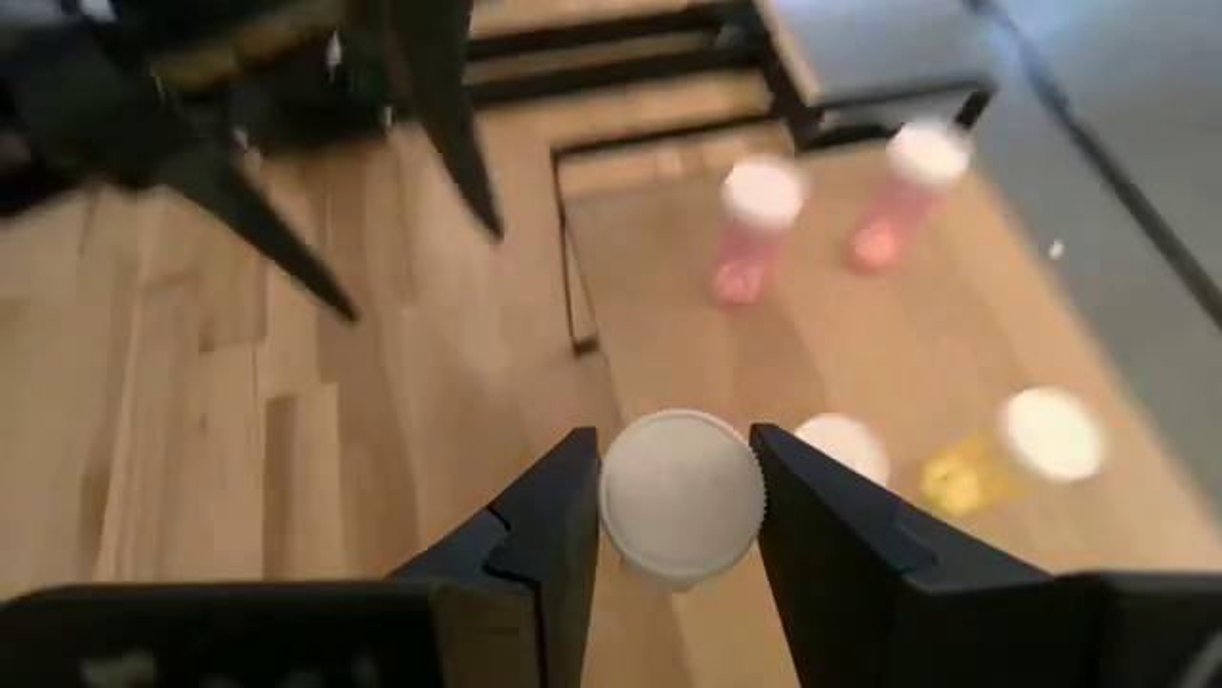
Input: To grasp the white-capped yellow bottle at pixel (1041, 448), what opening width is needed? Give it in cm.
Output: About 2.3 cm.
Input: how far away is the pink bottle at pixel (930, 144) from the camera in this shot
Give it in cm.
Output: About 21.8 cm.
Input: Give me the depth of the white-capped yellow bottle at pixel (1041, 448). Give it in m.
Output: About 0.161 m.
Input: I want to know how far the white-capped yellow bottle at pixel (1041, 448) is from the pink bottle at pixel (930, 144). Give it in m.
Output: About 0.113 m.
